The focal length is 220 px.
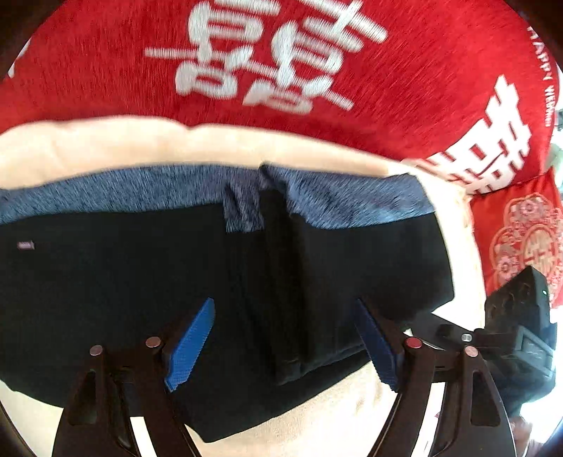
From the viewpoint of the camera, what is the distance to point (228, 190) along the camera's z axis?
0.584ft

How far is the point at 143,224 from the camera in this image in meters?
0.140

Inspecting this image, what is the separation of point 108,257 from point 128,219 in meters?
0.034

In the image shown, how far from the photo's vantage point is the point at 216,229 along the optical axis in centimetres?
16.4

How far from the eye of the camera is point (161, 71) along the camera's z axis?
0.137 meters

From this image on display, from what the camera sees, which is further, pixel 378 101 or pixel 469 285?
pixel 469 285

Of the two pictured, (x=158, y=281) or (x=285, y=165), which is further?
(x=285, y=165)

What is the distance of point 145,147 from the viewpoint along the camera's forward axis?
168 millimetres

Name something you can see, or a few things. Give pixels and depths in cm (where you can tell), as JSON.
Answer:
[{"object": "pants", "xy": [123, 299], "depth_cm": 11.6}, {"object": "red cushion", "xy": [106, 70]}]

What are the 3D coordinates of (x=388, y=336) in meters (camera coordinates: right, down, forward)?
(0.043, 0.040, 0.076)

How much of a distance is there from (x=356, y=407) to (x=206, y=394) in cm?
15.4

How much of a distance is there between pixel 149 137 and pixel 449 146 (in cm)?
43.0

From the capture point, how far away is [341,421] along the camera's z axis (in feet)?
0.523

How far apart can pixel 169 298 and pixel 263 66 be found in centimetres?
21.5

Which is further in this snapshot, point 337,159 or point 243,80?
point 337,159

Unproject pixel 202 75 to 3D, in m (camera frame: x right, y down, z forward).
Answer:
(-0.080, -0.160, 0.157)

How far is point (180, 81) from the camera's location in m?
0.156

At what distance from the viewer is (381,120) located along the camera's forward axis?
0.227m
